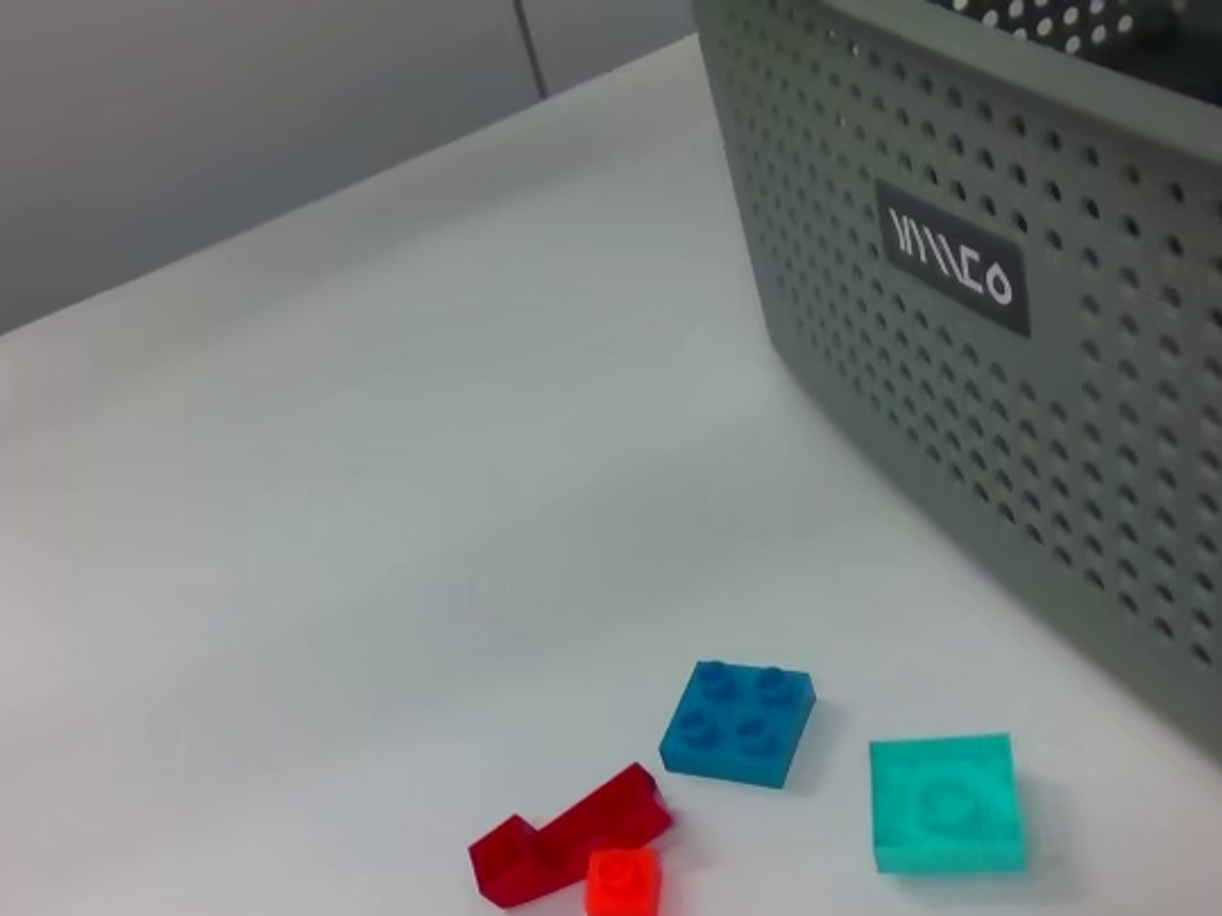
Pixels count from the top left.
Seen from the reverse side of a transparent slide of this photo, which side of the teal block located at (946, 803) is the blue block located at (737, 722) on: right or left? Right
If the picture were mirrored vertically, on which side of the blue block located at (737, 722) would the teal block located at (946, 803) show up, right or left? Right
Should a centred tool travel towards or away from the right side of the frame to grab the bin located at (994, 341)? Towards
